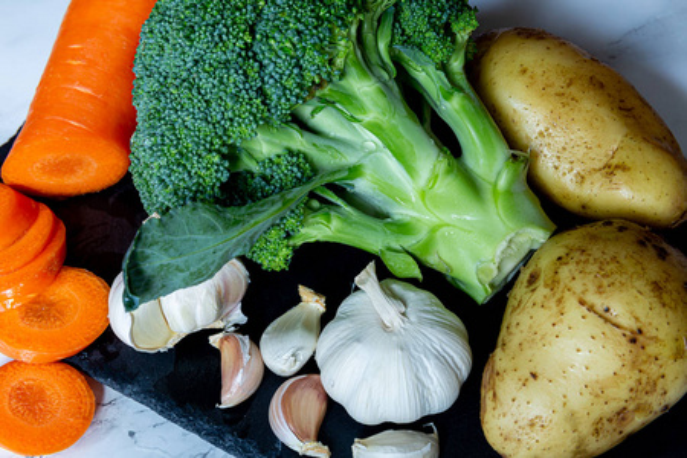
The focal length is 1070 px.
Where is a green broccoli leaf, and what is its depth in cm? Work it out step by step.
Position in the image: (202, 241)
Edges: (124, 280), (344, 170)
Span in the image = sqrt((344 - 124)**2 + (280 - 170)**2) = 246 px
True span ~ 8.2 cm
Depth = focal length * true span / span in the image = 1070 * 8.2 / 246 = 35.7 cm
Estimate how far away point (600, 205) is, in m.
0.39
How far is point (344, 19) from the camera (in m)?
0.36
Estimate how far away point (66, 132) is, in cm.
43.6
